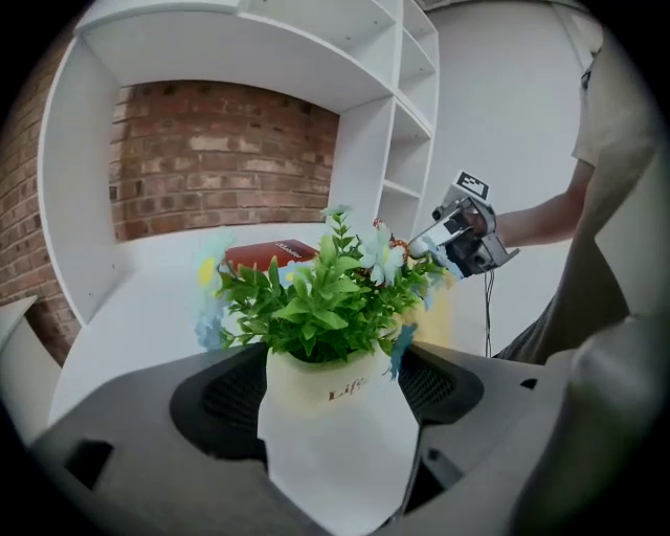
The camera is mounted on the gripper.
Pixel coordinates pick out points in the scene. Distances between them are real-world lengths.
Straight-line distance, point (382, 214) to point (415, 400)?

Looks like 0.746 metres.

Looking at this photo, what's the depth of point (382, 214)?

Its depth is about 0.712 metres.

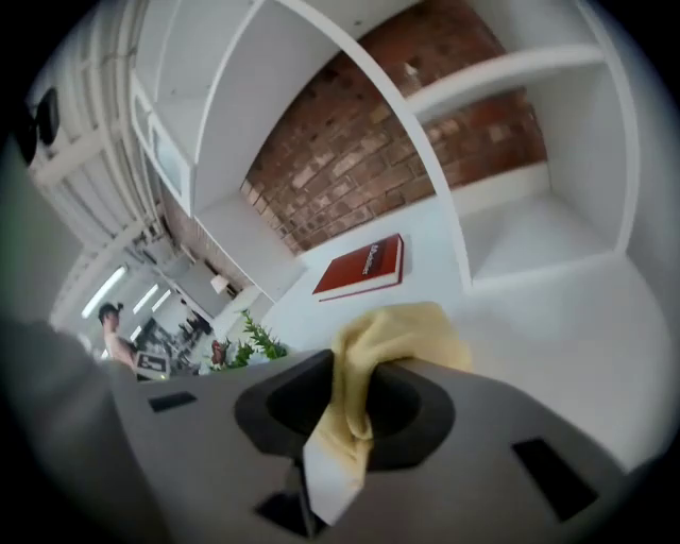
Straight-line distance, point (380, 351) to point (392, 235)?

Looks like 0.401 metres.

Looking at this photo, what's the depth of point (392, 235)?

Its depth is about 0.442 metres.

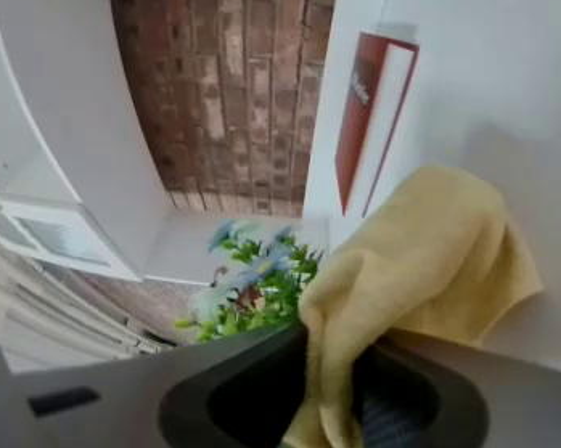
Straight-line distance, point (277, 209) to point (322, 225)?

Looks like 0.196 metres.

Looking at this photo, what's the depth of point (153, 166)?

Its depth is about 0.654 metres.

